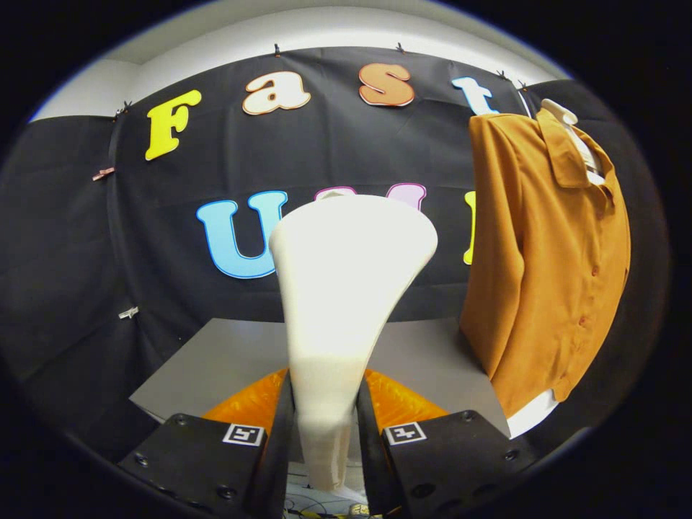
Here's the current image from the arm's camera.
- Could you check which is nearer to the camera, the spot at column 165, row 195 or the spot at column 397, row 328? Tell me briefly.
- The spot at column 397, row 328 is closer.
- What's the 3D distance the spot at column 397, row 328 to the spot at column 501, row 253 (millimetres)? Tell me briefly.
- Close to 266 mm.
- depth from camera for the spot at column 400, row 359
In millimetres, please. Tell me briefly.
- 358 mm or so.
